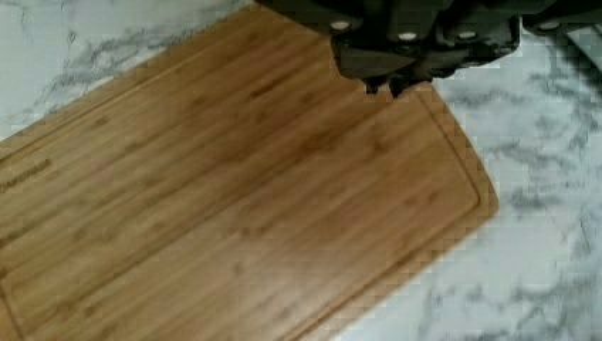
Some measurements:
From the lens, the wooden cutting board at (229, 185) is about 386 mm away.
